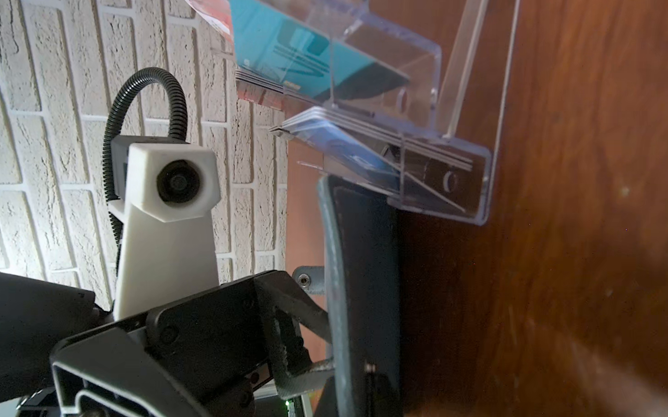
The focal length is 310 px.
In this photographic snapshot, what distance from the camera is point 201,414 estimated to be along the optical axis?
0.299ft

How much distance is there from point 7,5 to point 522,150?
723 mm

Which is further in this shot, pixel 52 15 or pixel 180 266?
pixel 52 15

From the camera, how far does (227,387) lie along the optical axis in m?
0.161

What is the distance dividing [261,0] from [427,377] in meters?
0.137

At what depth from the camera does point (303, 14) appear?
78mm

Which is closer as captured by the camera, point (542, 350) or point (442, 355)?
point (542, 350)

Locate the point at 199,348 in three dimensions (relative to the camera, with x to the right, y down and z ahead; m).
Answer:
(-0.065, 0.064, 0.153)

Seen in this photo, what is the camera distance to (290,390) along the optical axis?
0.164m

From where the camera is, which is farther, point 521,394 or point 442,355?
point 442,355

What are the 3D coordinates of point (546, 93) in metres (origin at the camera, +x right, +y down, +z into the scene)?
(0.055, -0.028, 0.076)

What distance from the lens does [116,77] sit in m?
0.552

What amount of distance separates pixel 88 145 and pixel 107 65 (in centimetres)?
13.2

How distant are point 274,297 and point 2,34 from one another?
64.1 cm

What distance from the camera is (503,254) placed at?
0.089 meters

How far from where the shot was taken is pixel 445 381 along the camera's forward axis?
0.378ft

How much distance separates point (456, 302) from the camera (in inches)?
4.31
